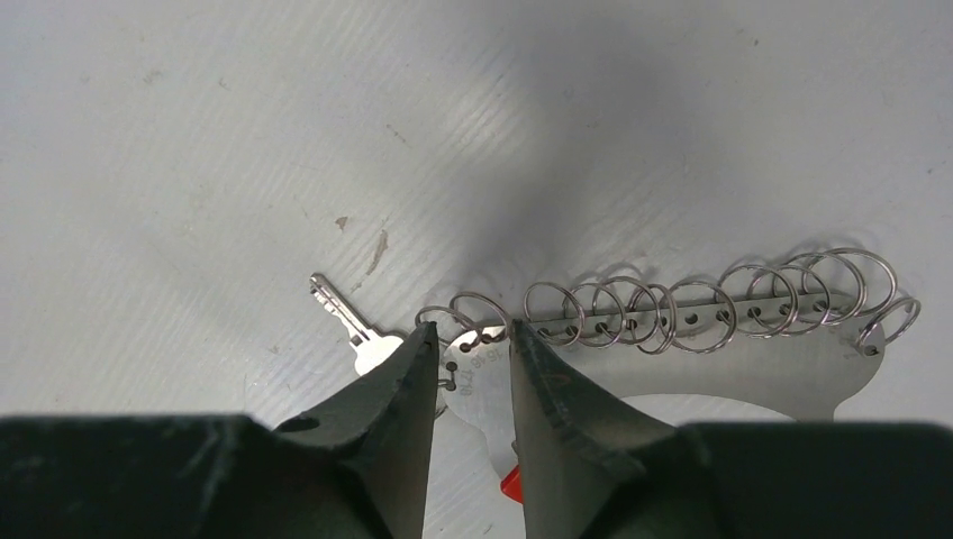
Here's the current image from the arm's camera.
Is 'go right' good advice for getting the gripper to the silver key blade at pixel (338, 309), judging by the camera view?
no

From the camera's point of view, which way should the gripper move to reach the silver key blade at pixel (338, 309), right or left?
left

